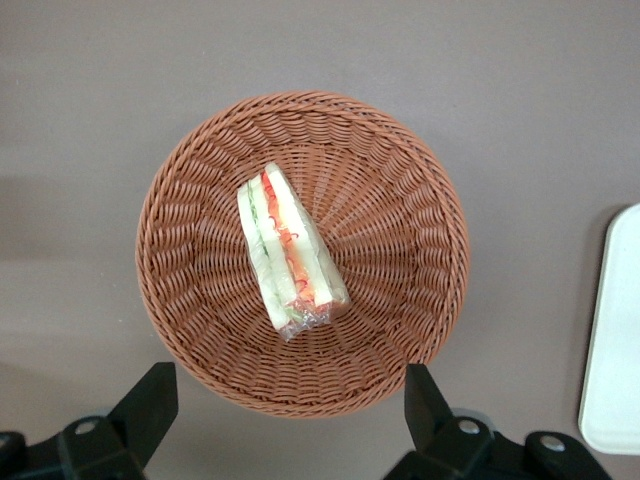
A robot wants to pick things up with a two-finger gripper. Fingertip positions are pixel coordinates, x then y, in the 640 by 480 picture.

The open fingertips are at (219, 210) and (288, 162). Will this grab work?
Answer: No

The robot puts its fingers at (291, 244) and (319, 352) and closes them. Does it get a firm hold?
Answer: No

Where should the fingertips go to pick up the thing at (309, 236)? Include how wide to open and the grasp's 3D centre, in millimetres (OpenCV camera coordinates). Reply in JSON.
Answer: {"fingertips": [[246, 298], [338, 241]], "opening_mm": 84, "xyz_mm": [-24, 19, 293]}

